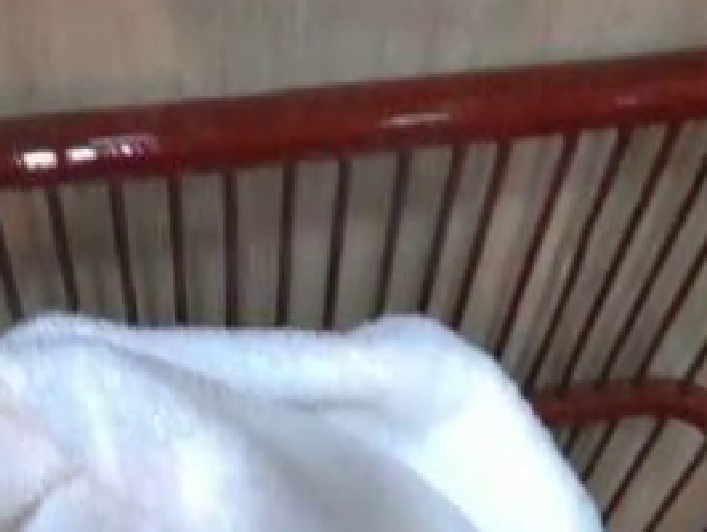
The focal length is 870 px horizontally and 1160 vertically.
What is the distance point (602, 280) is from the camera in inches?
14.21

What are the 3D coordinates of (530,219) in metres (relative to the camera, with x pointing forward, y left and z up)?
(0.335, -0.063, 0.012)

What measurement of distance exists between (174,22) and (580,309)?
7.46 inches

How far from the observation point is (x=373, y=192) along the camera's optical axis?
12.27 inches

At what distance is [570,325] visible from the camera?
37.5 centimetres

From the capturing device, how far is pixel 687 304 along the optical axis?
1.219 feet

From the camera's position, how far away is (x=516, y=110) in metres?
0.285

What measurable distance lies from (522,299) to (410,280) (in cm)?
5.0

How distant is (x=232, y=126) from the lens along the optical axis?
26.6 cm

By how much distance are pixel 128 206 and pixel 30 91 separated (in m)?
0.043

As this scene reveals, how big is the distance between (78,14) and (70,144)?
31 millimetres

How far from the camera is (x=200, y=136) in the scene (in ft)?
0.864

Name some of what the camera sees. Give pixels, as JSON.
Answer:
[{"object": "towel", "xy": [208, 530]}]

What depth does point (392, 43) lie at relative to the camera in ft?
0.960

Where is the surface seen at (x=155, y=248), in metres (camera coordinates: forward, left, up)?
(0.305, 0.071, 0.005)
